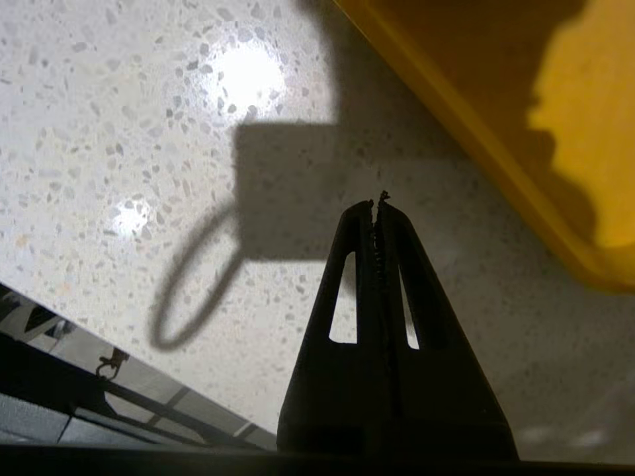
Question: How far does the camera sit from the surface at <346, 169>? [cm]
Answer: About 16.6 centimetres.

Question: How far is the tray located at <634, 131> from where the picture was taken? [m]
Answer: Around 0.160 metres.

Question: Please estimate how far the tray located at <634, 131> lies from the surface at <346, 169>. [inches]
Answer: About 4.4 inches.

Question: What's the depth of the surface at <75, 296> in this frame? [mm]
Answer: It's roughly 185 millimetres from the lens.

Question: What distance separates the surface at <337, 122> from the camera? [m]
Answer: About 0.157 metres.

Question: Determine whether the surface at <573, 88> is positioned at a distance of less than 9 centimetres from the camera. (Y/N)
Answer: N

